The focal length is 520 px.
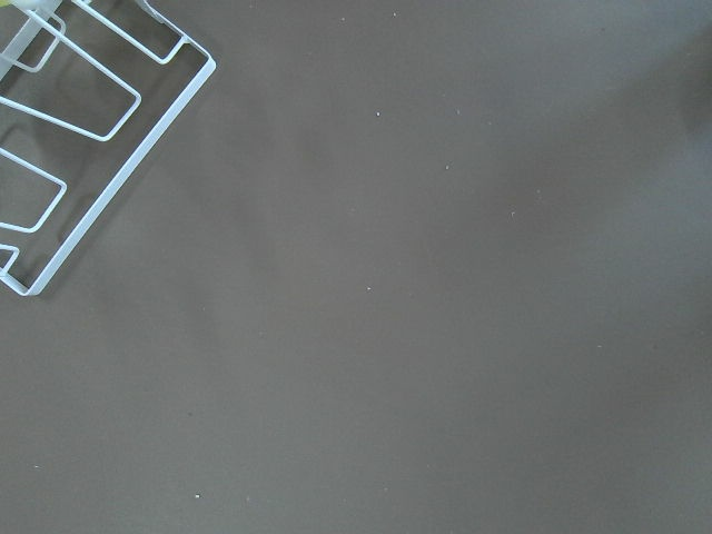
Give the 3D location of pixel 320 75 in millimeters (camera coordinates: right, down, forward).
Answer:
(-27, -148, 392)

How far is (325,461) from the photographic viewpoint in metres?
0.39

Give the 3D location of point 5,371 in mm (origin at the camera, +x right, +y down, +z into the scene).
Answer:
(-266, 77, 390)

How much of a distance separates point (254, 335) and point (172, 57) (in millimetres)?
220

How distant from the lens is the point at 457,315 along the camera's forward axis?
386 millimetres

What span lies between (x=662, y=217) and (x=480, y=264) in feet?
0.46

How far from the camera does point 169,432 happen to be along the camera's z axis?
387 mm

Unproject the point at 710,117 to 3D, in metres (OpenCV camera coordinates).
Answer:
(0.266, -0.115, 0.387)

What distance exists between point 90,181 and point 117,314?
103 millimetres

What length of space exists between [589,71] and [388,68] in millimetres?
151

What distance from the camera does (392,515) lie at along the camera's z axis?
0.38 m

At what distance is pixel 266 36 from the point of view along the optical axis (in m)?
0.39

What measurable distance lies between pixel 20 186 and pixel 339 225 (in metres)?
0.25

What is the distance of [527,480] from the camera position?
0.38 meters

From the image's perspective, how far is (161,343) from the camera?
389mm

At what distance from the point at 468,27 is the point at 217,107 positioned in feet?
0.66

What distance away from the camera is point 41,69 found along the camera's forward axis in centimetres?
39.6

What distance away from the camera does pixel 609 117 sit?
38.8 cm
